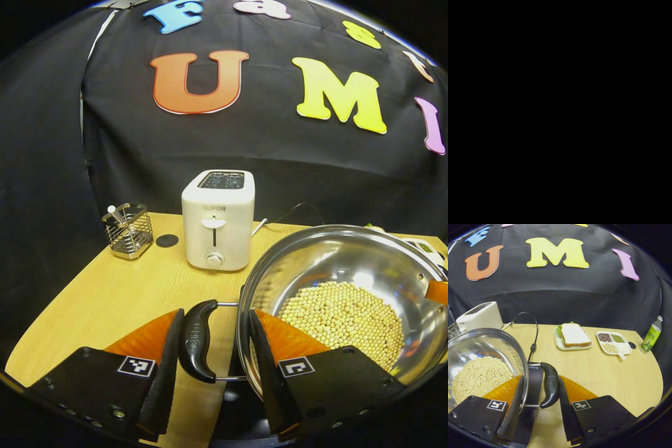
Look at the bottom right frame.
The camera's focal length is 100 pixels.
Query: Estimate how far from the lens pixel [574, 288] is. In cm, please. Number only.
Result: 53.1
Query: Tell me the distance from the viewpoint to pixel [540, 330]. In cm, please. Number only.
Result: 48.0
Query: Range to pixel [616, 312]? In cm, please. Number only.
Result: 61.1
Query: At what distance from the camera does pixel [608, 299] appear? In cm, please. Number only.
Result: 56.0
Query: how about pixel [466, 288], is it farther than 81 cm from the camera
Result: nope
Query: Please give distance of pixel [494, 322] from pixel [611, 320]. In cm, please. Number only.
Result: 73.5
